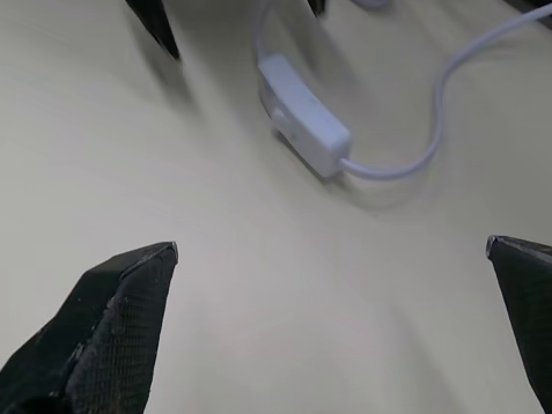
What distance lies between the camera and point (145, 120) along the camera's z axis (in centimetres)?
20.7

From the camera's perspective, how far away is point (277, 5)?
0.834 ft

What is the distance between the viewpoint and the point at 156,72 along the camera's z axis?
0.220 meters

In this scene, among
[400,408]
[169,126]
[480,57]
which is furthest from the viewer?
[480,57]

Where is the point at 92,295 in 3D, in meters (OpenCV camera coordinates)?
(-0.029, 0.014, 0.072)

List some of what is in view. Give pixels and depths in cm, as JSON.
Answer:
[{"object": "switch", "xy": [304, 115], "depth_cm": 19.4}]

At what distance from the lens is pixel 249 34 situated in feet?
0.788

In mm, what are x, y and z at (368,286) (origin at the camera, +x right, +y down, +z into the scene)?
(38, 33, 187)

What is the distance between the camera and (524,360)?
85 mm

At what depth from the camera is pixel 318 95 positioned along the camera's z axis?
0.756 feet

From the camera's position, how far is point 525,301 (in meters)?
0.085

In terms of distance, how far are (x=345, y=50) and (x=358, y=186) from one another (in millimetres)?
85

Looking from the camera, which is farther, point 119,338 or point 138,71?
point 138,71

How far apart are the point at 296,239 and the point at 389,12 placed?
16.3cm

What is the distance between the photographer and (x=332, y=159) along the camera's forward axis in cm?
19.3

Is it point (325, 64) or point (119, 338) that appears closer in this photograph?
point (119, 338)

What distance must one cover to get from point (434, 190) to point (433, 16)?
0.415 ft

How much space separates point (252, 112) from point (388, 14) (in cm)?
11.6
